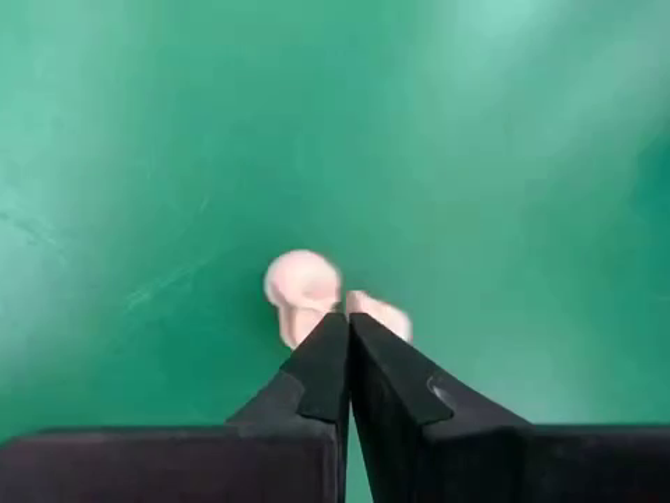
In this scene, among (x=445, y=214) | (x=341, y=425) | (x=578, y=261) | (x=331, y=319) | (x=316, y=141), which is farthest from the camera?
(x=578, y=261)

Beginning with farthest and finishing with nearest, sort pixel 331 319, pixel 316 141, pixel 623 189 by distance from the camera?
1. pixel 623 189
2. pixel 316 141
3. pixel 331 319

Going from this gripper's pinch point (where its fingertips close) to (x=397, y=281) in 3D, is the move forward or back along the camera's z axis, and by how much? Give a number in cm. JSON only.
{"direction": "forward", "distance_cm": 6.3}

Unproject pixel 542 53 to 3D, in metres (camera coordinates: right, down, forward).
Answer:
(0.101, -0.097, 0.229)

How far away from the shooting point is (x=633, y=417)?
9.03 inches

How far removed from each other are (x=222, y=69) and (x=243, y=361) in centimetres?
9.6

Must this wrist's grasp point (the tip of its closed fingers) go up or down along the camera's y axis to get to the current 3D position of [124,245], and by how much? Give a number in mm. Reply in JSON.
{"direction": "up", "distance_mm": 22}

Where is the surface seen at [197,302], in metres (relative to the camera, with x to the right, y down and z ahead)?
(-0.043, 0.016, 0.137)

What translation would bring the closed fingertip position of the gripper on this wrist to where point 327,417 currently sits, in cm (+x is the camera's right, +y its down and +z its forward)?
(-0.4, 0.2, -5.0)

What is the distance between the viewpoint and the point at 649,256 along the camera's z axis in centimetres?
25.4

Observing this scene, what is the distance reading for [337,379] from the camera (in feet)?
0.23

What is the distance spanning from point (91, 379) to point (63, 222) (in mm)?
44

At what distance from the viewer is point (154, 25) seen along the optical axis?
140mm

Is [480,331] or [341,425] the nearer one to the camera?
[341,425]

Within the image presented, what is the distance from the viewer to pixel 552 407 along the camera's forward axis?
0.671 ft

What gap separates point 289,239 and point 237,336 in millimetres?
36

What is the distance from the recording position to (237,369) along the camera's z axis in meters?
0.14

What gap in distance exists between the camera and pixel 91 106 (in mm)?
129

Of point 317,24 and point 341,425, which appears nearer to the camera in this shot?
point 341,425

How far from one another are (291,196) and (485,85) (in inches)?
4.37

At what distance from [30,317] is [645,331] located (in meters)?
0.28

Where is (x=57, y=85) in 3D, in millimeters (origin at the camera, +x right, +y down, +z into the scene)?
(-80, -48, 125)

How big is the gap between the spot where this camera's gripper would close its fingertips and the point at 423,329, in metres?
0.07

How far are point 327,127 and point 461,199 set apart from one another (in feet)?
0.22

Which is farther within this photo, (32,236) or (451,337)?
(451,337)

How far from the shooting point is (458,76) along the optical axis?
7.85 inches

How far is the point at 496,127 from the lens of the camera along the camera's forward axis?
0.680 ft
